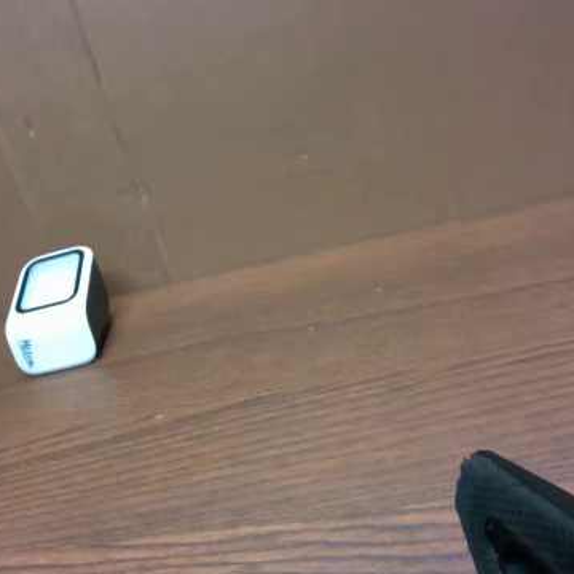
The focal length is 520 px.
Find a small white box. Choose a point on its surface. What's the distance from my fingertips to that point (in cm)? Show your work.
Where the fingertips would meet: pixel (212, 474), depth ≈ 9.5 cm
Small white box: pixel (56, 321), depth ≈ 52.2 cm
Ahead = object depth − fingertip depth = 52.2 − 9.5 = 42.7 cm
Right of the fingertips ≈ -15.8 cm
Down from the fingertips ≈ 0.2 cm
Distance = √(ahead² + right² + down²) = √(42.7² + (-15.8)² + 0.2²) = 45.5 cm
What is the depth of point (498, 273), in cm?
48.0
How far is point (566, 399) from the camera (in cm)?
32.7
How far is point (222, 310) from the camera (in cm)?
56.7
